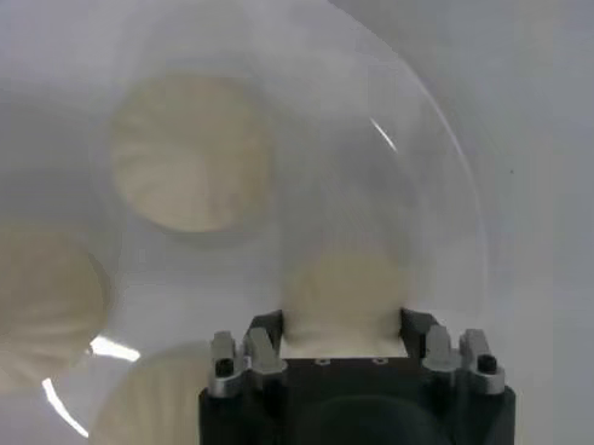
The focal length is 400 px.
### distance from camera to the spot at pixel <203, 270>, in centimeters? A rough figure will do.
22

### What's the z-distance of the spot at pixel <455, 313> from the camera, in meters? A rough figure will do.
0.25

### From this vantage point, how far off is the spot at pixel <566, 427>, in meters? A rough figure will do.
0.27

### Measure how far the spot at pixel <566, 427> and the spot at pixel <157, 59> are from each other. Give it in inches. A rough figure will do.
14

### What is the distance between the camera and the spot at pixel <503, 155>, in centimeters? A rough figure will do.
26

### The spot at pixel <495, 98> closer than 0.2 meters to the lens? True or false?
False

